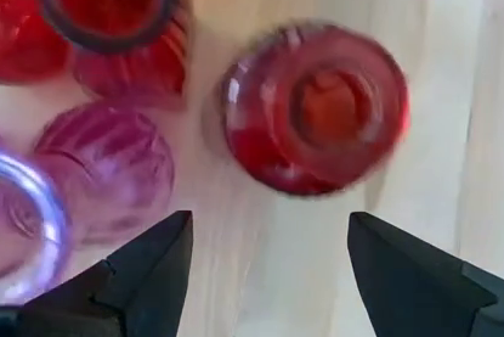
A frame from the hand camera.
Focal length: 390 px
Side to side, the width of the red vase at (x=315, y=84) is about 4.6cm.
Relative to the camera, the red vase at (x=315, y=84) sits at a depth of 9.5cm.
